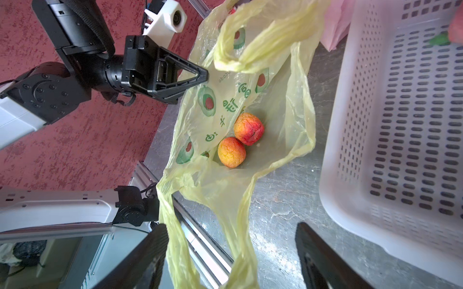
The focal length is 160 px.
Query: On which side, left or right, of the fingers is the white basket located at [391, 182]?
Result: right
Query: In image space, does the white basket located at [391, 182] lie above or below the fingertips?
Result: Above
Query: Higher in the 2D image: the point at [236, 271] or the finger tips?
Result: The finger tips
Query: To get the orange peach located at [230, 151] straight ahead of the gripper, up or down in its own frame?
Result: down
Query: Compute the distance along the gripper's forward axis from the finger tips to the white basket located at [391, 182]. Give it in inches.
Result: 4.8
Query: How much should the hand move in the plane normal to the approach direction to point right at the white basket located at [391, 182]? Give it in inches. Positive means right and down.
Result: 9.1, 2.5
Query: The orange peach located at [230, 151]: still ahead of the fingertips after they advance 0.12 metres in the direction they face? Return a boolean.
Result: True
